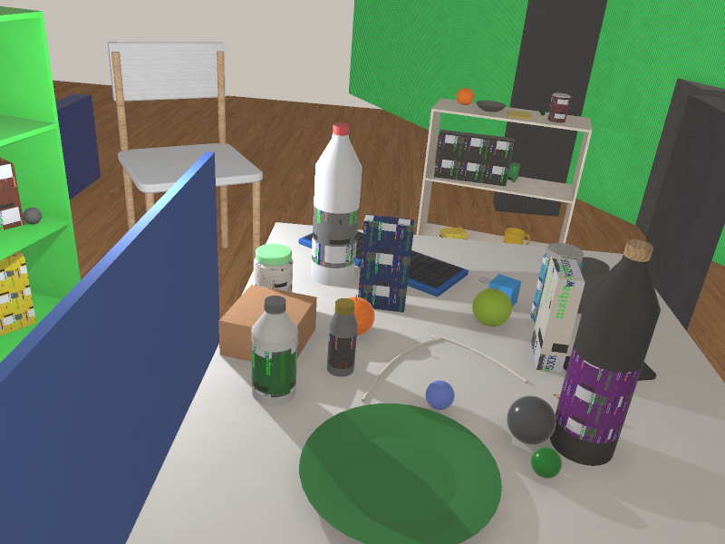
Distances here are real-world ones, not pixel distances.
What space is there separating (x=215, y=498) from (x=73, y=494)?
10.48 inches

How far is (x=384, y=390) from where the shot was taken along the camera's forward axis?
3.249 ft

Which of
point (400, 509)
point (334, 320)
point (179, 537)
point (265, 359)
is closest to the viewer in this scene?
point (179, 537)

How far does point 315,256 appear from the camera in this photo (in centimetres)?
126.6

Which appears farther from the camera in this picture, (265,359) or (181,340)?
(181,340)

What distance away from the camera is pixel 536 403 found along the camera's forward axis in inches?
34.71

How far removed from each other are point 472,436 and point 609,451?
184 mm

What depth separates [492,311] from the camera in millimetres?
1146

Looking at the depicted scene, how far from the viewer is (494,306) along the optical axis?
1.146m

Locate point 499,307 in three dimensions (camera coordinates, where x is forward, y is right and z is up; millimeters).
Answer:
(1146, 244, -64)

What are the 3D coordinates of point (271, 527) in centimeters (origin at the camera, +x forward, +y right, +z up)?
(74.5, -10.5, -29.5)

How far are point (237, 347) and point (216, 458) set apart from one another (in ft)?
0.737

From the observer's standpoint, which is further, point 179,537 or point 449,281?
point 449,281

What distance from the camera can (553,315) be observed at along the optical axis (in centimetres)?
102.2

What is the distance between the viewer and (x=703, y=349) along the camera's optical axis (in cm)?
234.7

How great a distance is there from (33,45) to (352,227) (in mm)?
906

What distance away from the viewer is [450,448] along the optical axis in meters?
0.873

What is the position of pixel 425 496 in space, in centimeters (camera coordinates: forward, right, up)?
(79.9, 7.8, -27.8)

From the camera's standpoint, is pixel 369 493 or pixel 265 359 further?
pixel 265 359

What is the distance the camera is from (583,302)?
1.237 metres

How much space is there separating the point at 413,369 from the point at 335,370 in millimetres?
130

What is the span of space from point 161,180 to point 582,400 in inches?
67.51

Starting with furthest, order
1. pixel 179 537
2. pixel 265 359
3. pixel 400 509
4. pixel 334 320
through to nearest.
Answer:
pixel 334 320, pixel 265 359, pixel 400 509, pixel 179 537
